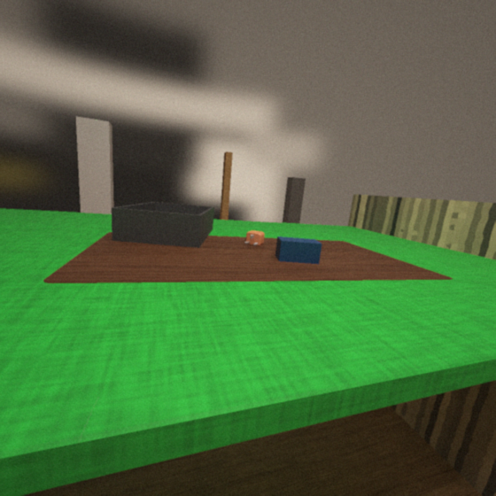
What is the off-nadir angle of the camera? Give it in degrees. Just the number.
77

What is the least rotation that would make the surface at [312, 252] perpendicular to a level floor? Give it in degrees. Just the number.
0

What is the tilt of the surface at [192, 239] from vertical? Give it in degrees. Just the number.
0

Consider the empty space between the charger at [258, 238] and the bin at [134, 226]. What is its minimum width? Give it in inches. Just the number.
3.9

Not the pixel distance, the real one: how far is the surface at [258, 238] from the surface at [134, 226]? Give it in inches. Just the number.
11.0

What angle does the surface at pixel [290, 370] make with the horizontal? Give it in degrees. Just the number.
0

